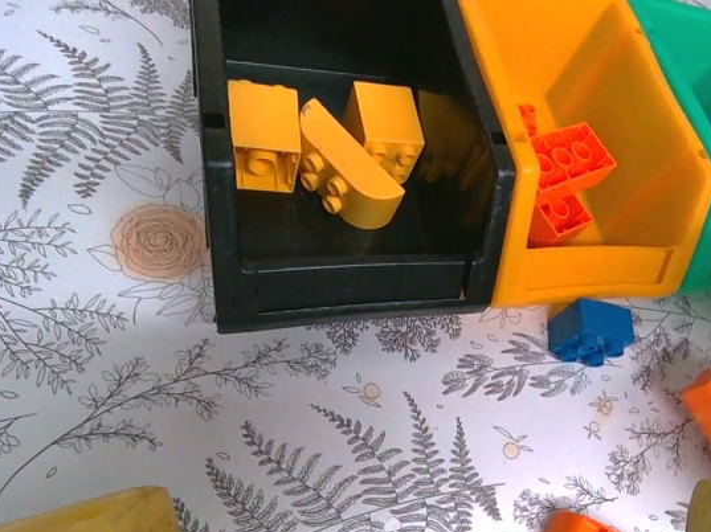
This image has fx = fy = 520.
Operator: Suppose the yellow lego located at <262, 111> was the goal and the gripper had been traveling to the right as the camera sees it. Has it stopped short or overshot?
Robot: overshot
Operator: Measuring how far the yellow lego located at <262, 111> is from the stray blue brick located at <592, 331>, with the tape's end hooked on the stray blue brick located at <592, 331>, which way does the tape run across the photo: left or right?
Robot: left
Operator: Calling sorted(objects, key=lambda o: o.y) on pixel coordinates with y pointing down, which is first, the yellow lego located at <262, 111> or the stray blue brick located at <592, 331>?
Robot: the yellow lego
